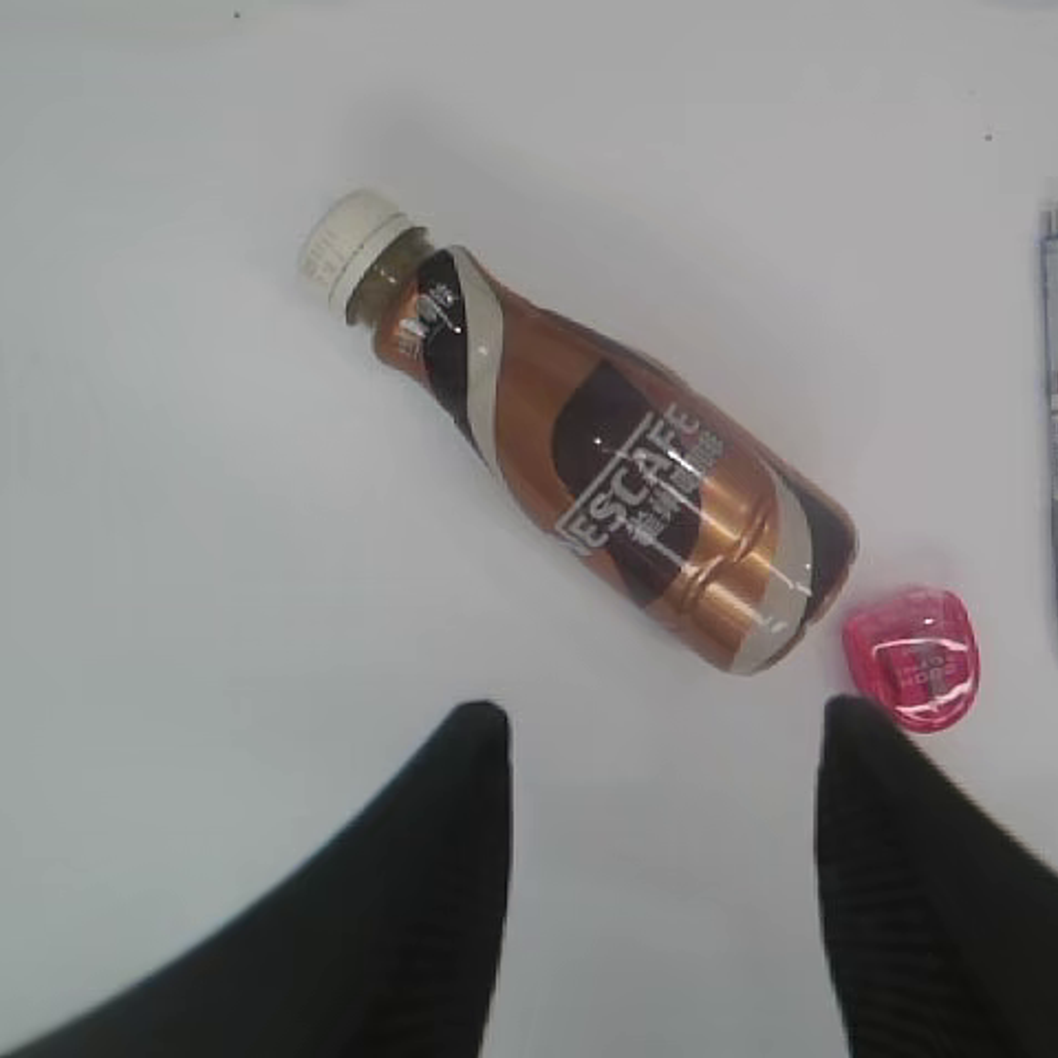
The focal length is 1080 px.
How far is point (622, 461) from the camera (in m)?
0.274
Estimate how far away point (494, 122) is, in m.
0.324
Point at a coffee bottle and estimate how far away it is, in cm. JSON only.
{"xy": [624, 463], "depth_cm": 27.4}
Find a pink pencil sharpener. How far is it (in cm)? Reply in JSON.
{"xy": [913, 649], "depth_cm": 32.7}
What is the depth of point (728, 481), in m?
0.279
